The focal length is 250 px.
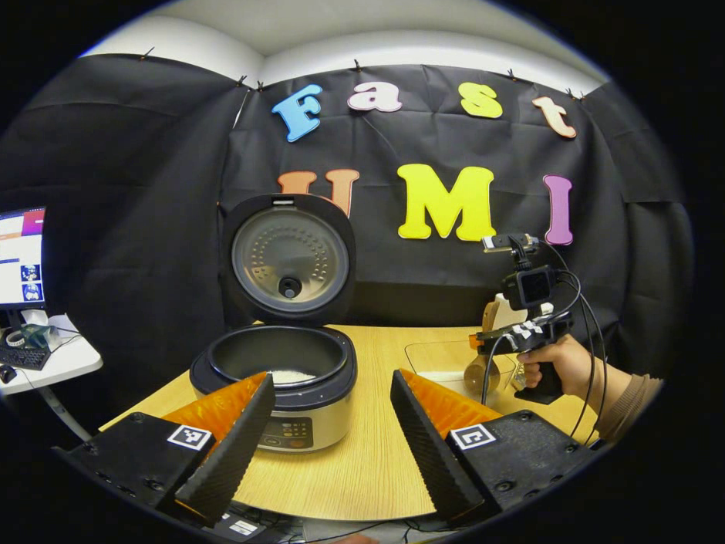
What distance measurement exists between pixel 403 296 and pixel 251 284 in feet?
1.82

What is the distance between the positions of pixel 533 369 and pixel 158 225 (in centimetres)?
109.4

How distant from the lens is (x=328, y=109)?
2.646 ft

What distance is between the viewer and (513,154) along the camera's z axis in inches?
26.11

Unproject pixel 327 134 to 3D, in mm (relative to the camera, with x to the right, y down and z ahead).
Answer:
(-124, -613, 817)

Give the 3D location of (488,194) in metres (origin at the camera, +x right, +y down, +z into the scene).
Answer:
(0.428, -0.292, 0.707)

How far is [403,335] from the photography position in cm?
75.7

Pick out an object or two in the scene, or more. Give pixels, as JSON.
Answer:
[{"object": "pale wooden table", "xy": [370, 464]}, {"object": "lit monitor", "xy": [6, 257]}, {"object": "small white side table", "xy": [63, 362]}]

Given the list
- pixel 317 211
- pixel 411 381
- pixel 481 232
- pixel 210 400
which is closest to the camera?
pixel 210 400

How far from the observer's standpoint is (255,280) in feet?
1.22

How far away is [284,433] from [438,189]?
81.7 cm

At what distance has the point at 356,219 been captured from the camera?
817mm

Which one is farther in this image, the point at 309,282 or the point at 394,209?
the point at 394,209

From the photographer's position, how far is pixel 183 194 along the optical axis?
712mm

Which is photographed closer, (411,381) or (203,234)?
(411,381)

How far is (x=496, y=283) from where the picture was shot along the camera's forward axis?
0.75 metres

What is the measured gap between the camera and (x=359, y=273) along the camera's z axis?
2.686 feet

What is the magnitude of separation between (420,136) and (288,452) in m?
1.00
